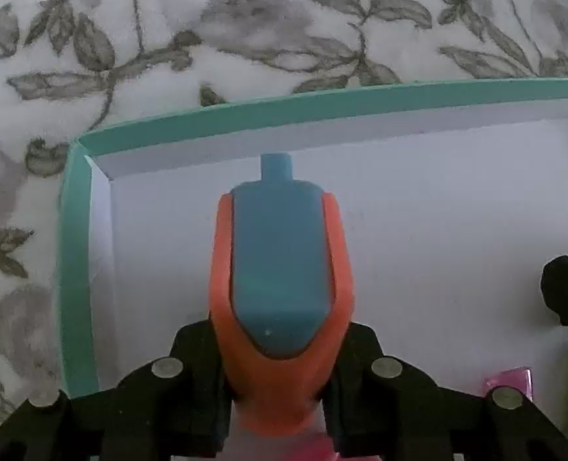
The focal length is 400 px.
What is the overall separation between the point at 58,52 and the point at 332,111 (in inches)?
5.21

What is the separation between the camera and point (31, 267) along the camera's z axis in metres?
0.13

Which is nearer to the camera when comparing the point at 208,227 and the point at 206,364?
the point at 206,364

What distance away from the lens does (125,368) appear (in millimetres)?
122

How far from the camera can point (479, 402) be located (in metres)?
0.07

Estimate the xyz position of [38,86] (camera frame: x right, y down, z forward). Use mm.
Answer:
(-113, -64, 152)

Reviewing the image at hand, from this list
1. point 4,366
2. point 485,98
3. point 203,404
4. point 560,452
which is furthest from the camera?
point 485,98

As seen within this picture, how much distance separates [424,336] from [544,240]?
7.0cm

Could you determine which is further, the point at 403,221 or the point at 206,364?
the point at 403,221

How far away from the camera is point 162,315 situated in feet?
0.42

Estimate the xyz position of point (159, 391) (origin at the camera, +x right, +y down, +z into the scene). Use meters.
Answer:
(-0.024, 0.032, 0.073)

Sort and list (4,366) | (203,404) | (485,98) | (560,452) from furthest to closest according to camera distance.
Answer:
(485,98), (4,366), (203,404), (560,452)

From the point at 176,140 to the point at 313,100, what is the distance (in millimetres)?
48

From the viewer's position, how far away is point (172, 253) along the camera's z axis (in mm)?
135

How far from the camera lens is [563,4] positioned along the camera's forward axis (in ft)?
0.66

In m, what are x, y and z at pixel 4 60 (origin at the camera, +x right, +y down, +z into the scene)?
(-0.141, -0.082, 0.154)

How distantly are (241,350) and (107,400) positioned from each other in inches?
1.30

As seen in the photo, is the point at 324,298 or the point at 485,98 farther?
the point at 485,98

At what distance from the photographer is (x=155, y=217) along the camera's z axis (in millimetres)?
138

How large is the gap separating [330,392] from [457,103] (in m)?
0.12

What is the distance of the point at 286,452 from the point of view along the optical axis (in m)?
0.12

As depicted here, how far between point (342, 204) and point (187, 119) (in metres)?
0.06

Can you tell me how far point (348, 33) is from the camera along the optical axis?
0.566 feet
